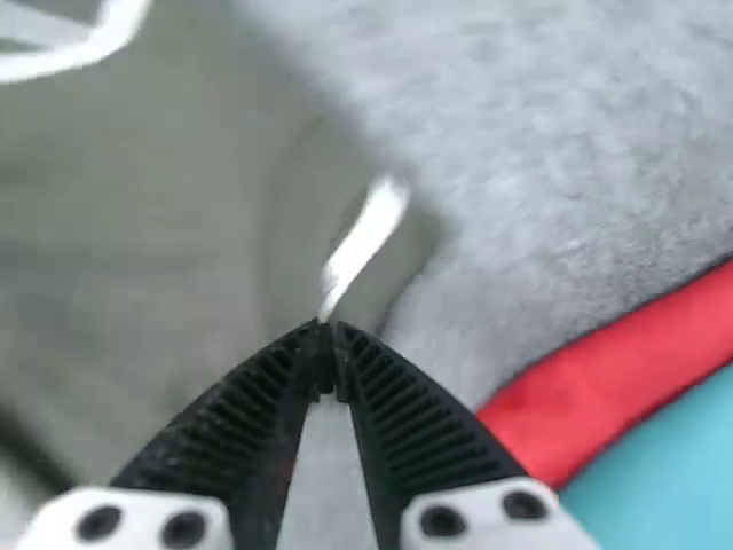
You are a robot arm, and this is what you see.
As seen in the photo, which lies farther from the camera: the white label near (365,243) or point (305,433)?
point (305,433)

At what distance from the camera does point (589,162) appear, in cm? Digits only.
15.7

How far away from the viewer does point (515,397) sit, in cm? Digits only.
16.8

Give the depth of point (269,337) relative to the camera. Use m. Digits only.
0.170

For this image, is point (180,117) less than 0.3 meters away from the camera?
yes

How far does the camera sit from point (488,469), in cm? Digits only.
8.8

